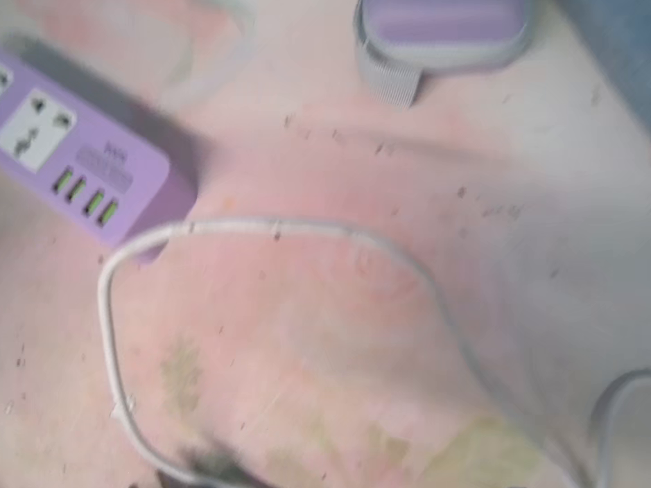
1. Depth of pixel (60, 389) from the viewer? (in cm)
Roughly 23.2 cm.
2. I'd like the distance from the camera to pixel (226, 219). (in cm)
24.7 cm.
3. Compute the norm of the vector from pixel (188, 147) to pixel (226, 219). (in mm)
They're about 49 mm apart.
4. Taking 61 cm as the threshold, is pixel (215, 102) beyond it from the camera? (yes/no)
No.
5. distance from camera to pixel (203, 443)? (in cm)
Its depth is about 21.5 cm.
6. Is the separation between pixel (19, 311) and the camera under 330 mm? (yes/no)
Yes.
